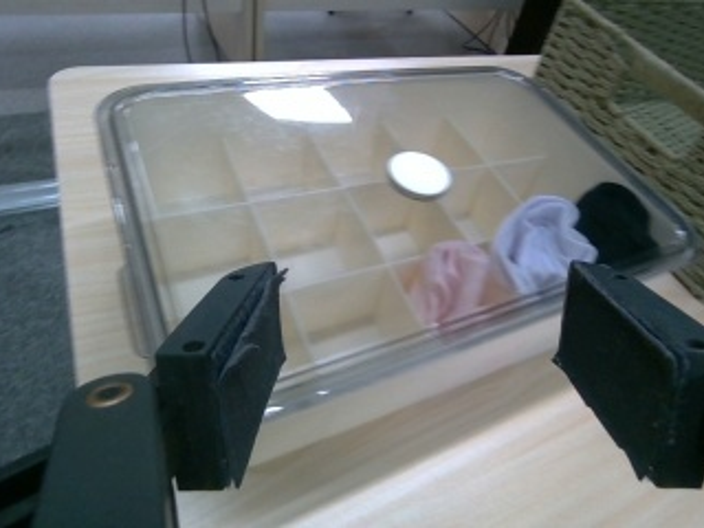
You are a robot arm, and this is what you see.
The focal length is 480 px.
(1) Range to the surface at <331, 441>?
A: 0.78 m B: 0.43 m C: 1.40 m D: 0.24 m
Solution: D: 0.24 m
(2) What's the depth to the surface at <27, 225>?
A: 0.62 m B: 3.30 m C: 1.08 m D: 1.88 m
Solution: C: 1.08 m
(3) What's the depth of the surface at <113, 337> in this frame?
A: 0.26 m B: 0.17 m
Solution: A: 0.26 m
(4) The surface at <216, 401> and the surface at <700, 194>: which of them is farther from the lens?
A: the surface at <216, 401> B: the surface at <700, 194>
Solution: B: the surface at <700, 194>
